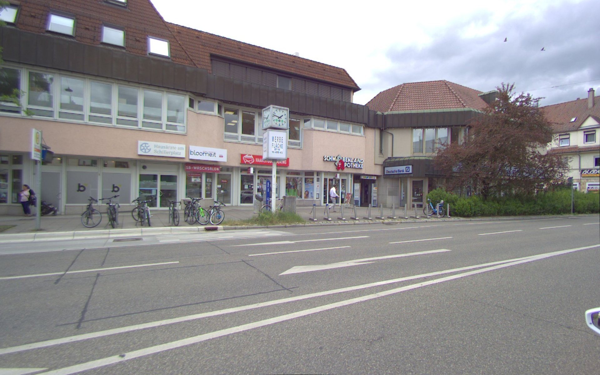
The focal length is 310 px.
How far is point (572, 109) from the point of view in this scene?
45923 millimetres

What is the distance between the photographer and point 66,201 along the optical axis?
54.7ft

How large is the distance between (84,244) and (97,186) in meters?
10.8

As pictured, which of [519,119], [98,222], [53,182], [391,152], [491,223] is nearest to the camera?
[98,222]

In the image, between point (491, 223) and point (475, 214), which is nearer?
point (491, 223)

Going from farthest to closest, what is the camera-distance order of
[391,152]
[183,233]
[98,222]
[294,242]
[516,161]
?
[391,152] > [516,161] > [98,222] > [183,233] > [294,242]

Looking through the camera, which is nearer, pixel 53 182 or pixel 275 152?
pixel 275 152

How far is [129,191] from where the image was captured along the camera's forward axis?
59.5 feet

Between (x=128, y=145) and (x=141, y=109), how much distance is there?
7.23ft

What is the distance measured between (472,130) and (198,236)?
20610 millimetres

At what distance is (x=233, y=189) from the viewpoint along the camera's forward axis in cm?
2206

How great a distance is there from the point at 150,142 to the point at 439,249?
16016mm

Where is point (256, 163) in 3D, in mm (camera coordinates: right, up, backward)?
(-3276, 1827, -22051)

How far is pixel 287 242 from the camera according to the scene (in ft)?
29.2

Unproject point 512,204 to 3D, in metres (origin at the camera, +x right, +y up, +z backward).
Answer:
(14.51, -1.00, -21.27)

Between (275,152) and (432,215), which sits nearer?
(275,152)

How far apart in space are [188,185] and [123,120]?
246 inches

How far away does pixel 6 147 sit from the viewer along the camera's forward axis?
14534 millimetres

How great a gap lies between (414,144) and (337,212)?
44.5 feet

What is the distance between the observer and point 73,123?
51.9ft

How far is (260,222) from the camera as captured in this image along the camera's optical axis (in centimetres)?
1367

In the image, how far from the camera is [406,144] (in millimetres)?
27374

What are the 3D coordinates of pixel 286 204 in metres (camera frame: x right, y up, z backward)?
(-0.81, -0.70, -15.18)
